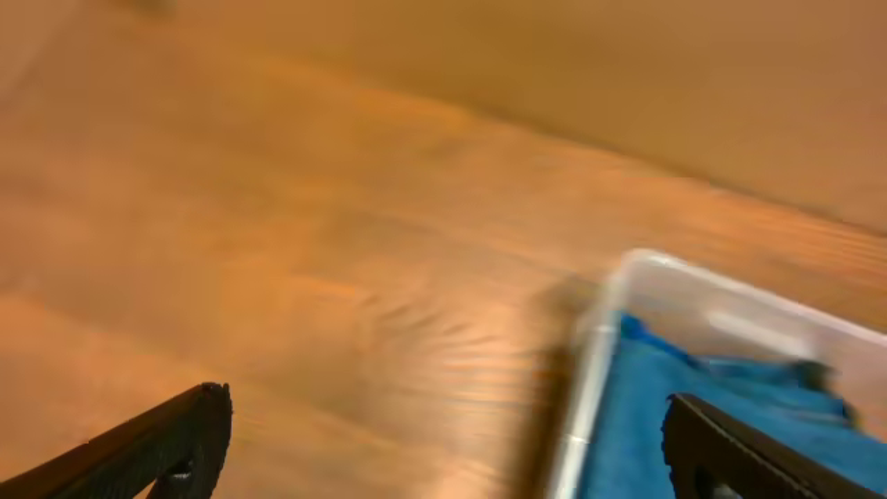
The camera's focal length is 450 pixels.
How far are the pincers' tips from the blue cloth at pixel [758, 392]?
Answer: The fingertips are 14.5 inches from the blue cloth at pixel [758, 392].
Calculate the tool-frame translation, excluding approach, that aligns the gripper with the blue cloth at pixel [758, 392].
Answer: To line the gripper up with the blue cloth at pixel [758, 392] in its own frame, it should move 9.8 inches right and 7.3 inches down.
